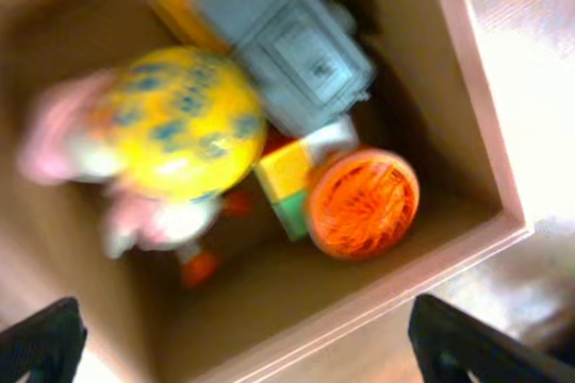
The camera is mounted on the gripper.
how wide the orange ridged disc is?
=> 54 mm
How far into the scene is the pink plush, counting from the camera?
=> 162 mm
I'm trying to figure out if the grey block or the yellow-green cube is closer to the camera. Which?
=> the grey block
